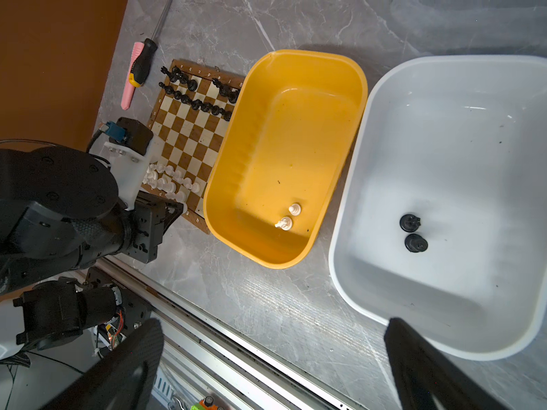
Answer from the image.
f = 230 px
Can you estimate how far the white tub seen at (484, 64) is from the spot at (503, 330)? The vector from the spot at (503, 330) to the white tub seen at (484, 64) has a length of 21.9cm.
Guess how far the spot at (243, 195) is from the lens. The camera's distance to the spot at (243, 195) comes out to 36.5cm.
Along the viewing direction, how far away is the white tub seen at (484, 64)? The distance from the camera to the white tub seen at (484, 64) is 20.6cm.
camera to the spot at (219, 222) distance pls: The range from the camera to the spot at (219, 222) is 32.4cm.
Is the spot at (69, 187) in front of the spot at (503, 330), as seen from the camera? Yes
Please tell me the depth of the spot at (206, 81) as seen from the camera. In camera coordinates, the spot at (206, 81) has a depth of 40.6cm.
